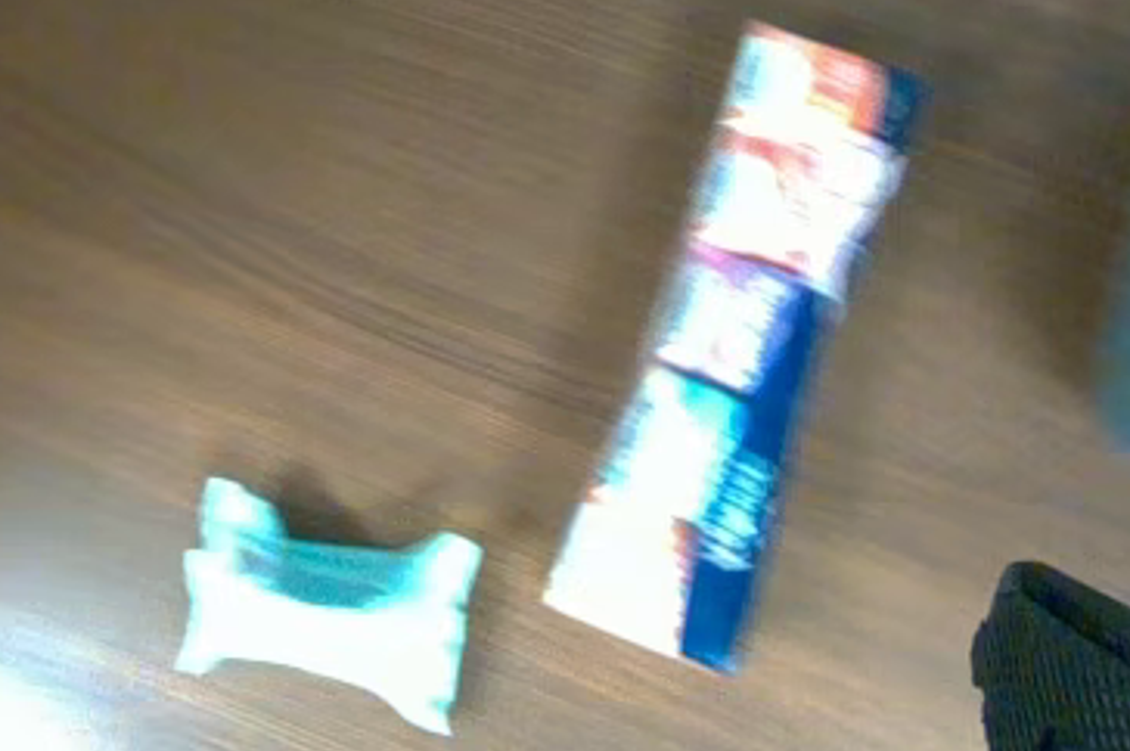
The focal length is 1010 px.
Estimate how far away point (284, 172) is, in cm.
51.5
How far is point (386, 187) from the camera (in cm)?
50.7
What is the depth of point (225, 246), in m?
0.507
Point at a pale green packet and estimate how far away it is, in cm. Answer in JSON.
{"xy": [346, 612], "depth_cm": 40.8}
